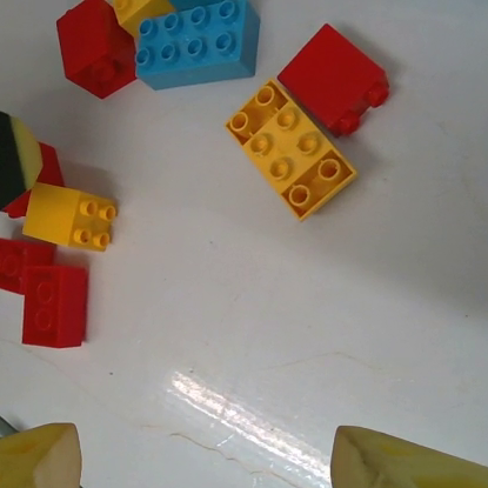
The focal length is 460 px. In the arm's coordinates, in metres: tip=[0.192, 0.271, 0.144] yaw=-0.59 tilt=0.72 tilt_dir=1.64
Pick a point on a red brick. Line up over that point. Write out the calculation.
Red brick: pixel (334, 77)
Spot straight below the gripper: (342, 376)
Offset right in the picture ≈ 0.003 m
Offset up in the picture ≈ 0.133 m
Picture right, in the arm's axes = (cos(yaw), sin(yaw)) = (cos(-0.59), sin(-0.59)) = (0.831, -0.556)
Picture up, in the arm's axes = (-sin(yaw), cos(yaw)) = (0.556, 0.831)
Move = offset right × picture right + offset up × picture up = 0.003 × (0.831, -0.556) + 0.133 × (0.556, 0.831) = (0.076, 0.109) m
New position = tip + move = (0.192, 0.271) + (0.076, 0.109) = (0.268, 0.380) m
Distance to move = √(0.076² + 0.109²) = 0.133 m
Lined up to begin with (within 0.02 m)? 0.133 ≥ 0.02, so no
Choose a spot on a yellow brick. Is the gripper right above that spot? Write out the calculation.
Yellow brick: pixel (291, 147)
Spot straight below the gripper: (342, 376)
Offset right in the picture ≈ -0.016 m
Offset up in the picture ≈ 0.103 m
Picture right, in the arm's axes = (cos(yaw), sin(yaw)) = (cos(-0.59), sin(-0.59)) = (0.831, -0.556)
Picture up, in the arm's axes = (-sin(yaw), cos(yaw)) = (0.556, 0.831)
Move = offset right × picture right + offset up × picture up = -0.016 × (0.831, -0.556) + 0.103 × (0.556, 0.831) = (0.044, 0.094) m
New position = tip + move = (0.192, 0.271) + (0.044, 0.094) = (0.236, 0.365) m
Distance to move = √(0.044² + 0.094²) = 0.104 m
Lined up (within 0.02 m)? 0.104 ≥ 0.02, so no
